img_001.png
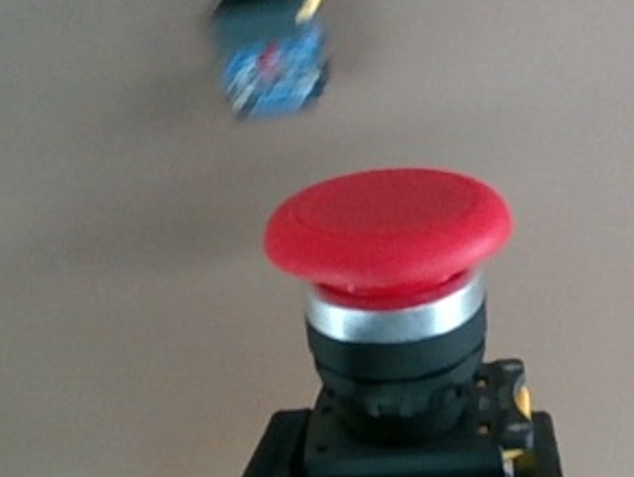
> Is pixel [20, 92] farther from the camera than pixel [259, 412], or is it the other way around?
pixel [259, 412]
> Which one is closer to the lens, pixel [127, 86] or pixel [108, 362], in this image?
pixel [127, 86]
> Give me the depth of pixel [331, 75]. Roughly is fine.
34 centimetres
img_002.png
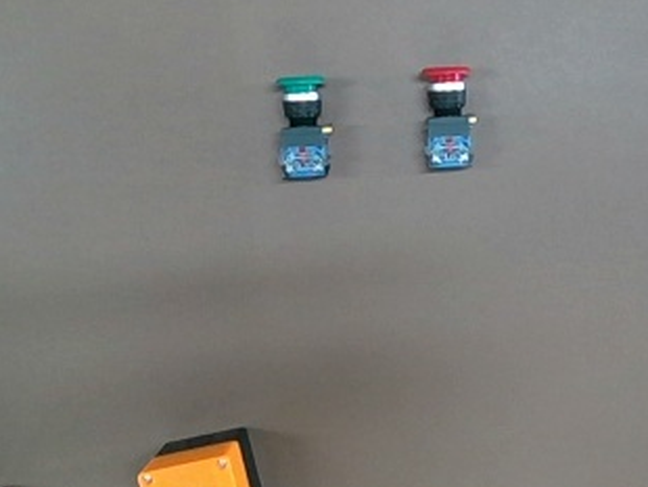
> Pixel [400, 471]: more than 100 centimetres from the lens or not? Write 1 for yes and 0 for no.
0
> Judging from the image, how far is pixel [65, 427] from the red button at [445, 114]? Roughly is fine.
41 centimetres
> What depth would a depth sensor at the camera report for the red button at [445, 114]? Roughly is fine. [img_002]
62 centimetres
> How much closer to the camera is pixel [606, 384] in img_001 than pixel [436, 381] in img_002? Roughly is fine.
26 centimetres
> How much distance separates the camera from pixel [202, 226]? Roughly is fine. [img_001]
38 centimetres
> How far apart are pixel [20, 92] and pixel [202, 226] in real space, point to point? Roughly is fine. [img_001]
9 centimetres
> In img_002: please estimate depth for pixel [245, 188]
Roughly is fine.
67 centimetres
